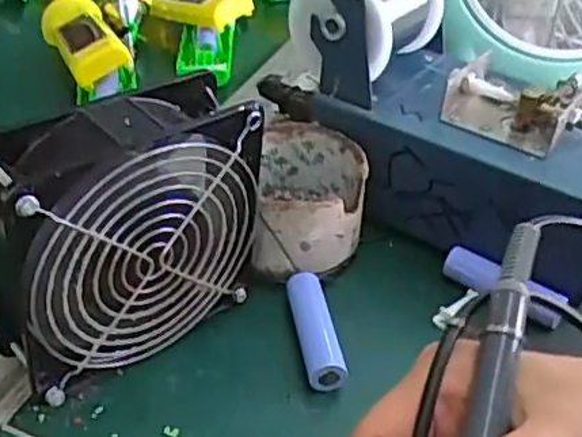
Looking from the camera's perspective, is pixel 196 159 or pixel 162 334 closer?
pixel 196 159

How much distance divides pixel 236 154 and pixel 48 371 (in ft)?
0.413

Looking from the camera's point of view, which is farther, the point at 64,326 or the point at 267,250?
the point at 267,250

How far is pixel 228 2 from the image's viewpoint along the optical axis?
2.003ft

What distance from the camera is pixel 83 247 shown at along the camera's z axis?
0.296 metres

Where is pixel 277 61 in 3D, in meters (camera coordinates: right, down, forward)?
(-0.011, -0.125, 0.611)

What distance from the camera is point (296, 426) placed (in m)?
0.344

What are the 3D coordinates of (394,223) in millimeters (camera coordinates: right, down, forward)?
(60, 3, 449)

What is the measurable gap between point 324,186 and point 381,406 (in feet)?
0.696

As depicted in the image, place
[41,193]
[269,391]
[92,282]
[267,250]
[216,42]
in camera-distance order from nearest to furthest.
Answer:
[41,193]
[92,282]
[269,391]
[267,250]
[216,42]

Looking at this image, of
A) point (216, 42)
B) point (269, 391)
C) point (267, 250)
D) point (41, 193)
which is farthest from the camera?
point (216, 42)

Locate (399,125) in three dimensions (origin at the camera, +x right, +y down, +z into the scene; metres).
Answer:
(0.060, -0.051, 0.422)

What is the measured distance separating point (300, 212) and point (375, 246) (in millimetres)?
76

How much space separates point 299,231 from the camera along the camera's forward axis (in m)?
0.390

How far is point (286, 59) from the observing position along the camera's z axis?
60.5cm

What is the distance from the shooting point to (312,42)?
0.423 meters

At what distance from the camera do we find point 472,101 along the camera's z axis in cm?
44.4

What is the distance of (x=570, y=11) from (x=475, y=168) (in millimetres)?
323

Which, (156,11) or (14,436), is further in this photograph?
(156,11)

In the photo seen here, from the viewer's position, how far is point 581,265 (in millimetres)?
397

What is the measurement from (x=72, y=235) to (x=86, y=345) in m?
0.063

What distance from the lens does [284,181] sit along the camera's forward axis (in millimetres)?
465

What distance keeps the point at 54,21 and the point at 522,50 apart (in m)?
0.370
